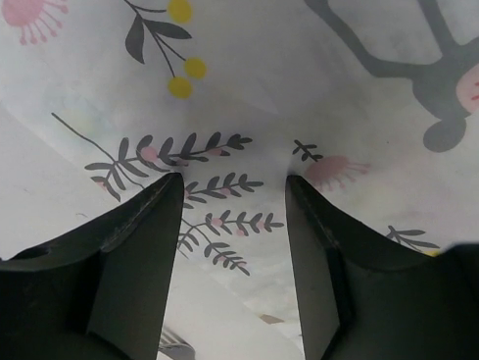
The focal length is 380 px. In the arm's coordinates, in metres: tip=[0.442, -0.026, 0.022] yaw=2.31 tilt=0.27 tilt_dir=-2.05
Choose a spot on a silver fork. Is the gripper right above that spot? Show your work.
Silver fork: at (171, 344)
Where the gripper would land: (233, 181)
Error right in the picture: about -0.049 m
Error up in the picture: about -0.168 m
Picture right, in the arm's axes = (cos(yaw), sin(yaw)) = (cos(2.31), sin(2.31)) = (-0.674, 0.739)
Picture up, in the arm's axes = (-sin(yaw), cos(yaw)) = (-0.739, -0.674)
Move = error right * picture right + error up * picture up = -0.049 * (-0.674, 0.739) + (-0.168) * (-0.739, -0.674) = (0.157, 0.077) m
New position = tip + move = (0.442, -0.026) + (0.157, 0.077) = (0.599, 0.051) m
Distance to move = sqrt(0.157^2 + 0.077^2) = 0.175 m
Lined up (within 0.02 m)? 0.175 >= 0.02, so no
